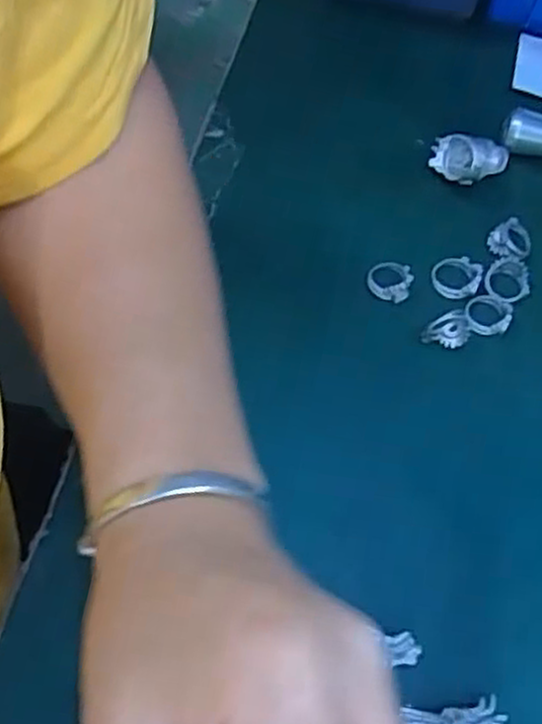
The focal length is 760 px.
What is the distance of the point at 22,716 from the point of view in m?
0.28

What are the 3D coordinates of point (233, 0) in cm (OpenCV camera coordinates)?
(-7.4, -73.3, 160.0)

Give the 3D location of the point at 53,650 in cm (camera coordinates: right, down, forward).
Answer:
(-8.3, 11.2, 28.8)

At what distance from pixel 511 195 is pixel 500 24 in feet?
0.42

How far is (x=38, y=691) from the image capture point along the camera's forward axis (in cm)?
28.2

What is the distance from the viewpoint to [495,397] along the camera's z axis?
35.0 cm

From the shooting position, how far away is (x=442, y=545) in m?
0.32

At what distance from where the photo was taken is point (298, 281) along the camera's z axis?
0.37 metres

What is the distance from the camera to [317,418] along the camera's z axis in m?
0.35

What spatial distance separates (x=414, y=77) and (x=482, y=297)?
0.478 ft

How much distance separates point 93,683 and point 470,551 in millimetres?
193

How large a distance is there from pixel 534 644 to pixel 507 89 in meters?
0.30

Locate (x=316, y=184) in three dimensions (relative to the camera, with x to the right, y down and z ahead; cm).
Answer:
(2.4, -9.3, 40.6)

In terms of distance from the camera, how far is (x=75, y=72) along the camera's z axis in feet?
0.73

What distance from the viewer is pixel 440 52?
0.45 m

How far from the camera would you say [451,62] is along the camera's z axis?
1.448 feet
